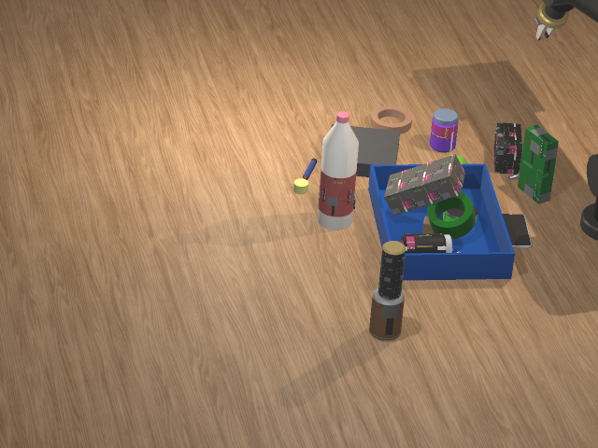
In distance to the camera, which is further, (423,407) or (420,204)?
(420,204)

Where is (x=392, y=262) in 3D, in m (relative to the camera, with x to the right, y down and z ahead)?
(0.211, 0.087, 4.460)

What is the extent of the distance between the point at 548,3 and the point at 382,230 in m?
0.742

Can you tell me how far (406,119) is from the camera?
17.566 ft

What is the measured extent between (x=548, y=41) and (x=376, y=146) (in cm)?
86.9

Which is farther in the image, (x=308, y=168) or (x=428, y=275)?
(x=308, y=168)

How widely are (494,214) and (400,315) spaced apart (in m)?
0.534

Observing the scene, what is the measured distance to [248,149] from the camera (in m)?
5.228

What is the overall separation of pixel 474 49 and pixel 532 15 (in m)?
0.298

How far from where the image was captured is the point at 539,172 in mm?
5043

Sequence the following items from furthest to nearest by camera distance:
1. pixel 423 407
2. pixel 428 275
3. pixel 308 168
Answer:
pixel 308 168 > pixel 428 275 > pixel 423 407

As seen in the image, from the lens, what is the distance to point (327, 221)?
4931 millimetres

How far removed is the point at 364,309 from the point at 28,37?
1541 millimetres

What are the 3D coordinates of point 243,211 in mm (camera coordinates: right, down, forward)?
(-140, -32, 4988)

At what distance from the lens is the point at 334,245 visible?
4.883 m

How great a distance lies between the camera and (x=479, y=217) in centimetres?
501.8

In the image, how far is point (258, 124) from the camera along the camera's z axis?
533.6cm

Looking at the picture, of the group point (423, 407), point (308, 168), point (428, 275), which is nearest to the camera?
point (423, 407)

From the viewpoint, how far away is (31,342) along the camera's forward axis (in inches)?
177.34

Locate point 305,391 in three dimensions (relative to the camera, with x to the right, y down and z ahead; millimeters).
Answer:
(14, 373, 4410)

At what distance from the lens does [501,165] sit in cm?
518.3

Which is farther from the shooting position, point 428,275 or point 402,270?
point 428,275

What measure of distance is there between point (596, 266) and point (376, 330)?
0.647 metres
